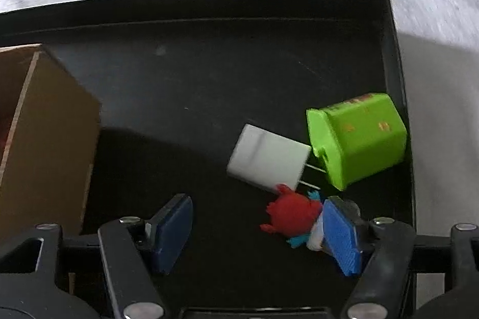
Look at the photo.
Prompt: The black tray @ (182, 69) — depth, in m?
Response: about 0.302 metres

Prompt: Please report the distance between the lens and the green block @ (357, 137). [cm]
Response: about 21.7 centimetres

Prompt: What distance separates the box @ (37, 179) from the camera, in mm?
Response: about 193 millimetres

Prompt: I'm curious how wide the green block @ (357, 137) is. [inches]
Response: about 2.3 inches

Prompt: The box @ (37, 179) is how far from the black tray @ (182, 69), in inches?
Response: about 5.8 inches

